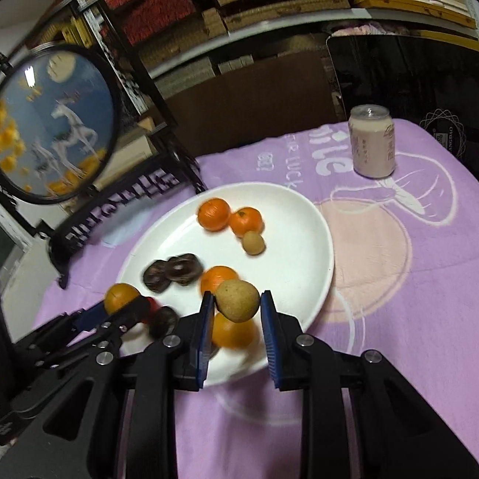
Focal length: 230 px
To hide the round deer painting, which half of the photo should you cover, the right or left? -> left
If the wrist camera rolled 180 degrees about its lens axis, on which side of the round deer painting would the small tan fruit seen at <237, 296> appear, left or right? -> left
If objects were handed over in order from the top of the image to the bottom, which of the small tan fruit seen at <237, 296> or the round deer painting would be handed over last? -> the small tan fruit
If the robot must leave behind whichever item appears nearer the bottom of the photo, which of the small tan fruit seen at <237, 296> or the round deer painting does it take? -> the round deer painting
To get the small tan fruit seen at <237, 296> sharp after focusing on the round deer painting, would the focus have to move closer in? -> yes
